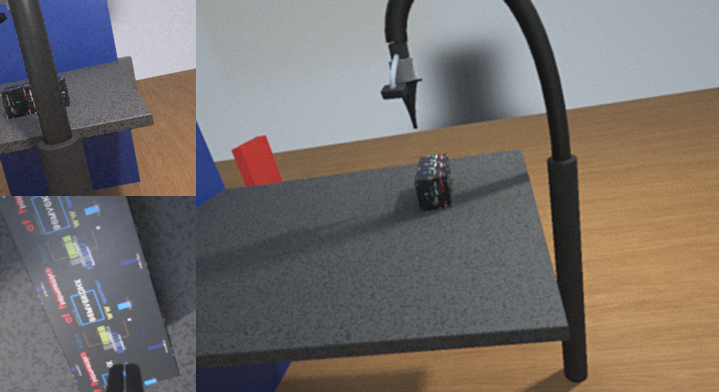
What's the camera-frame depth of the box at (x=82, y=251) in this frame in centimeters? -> Looking through the camera, the box at (x=82, y=251) is about 21.9 centimetres away.
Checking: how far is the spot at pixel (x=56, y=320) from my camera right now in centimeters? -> The z-distance from the camera to the spot at pixel (x=56, y=320) is 24.1 centimetres.
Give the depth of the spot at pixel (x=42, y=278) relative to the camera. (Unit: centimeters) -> From where the picture was taken, the spot at pixel (x=42, y=278) is about 22.9 centimetres away.
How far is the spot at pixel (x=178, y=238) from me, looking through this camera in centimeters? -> As far as I can tell, the spot at pixel (x=178, y=238) is 29.7 centimetres from the camera.
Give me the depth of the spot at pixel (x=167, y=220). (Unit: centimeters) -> Along the camera's viewing axis, the spot at pixel (x=167, y=220) is 29.1 centimetres out.
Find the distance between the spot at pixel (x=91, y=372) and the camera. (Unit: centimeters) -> The distance from the camera to the spot at pixel (x=91, y=372) is 25.6 centimetres.
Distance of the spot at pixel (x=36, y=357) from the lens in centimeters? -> The distance between the lens and the spot at pixel (x=36, y=357) is 36.1 centimetres.
